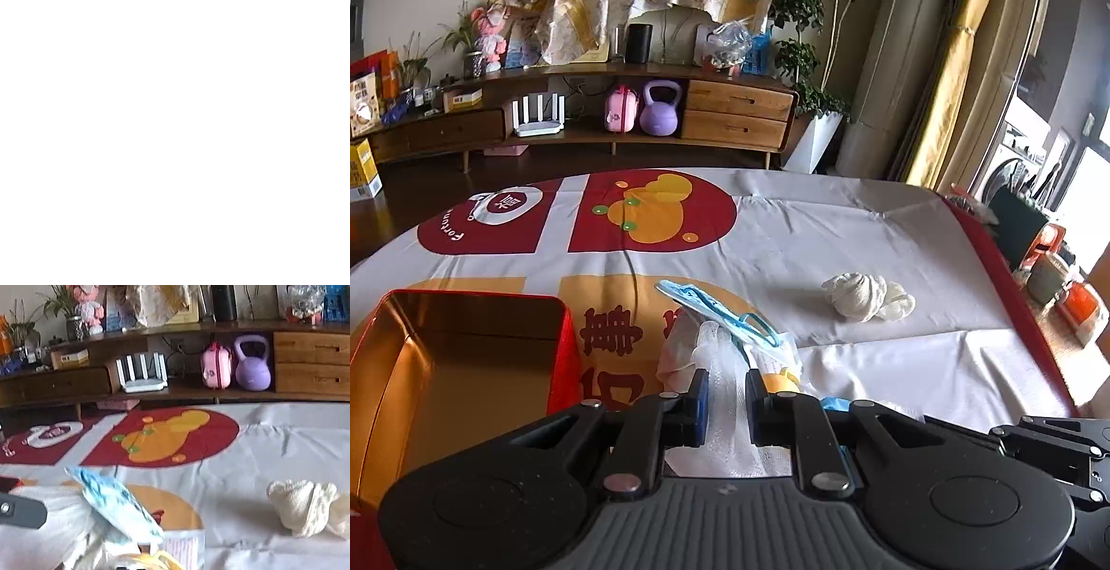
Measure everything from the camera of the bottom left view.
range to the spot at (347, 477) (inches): 15.5
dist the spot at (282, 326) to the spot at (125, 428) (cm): 125.8
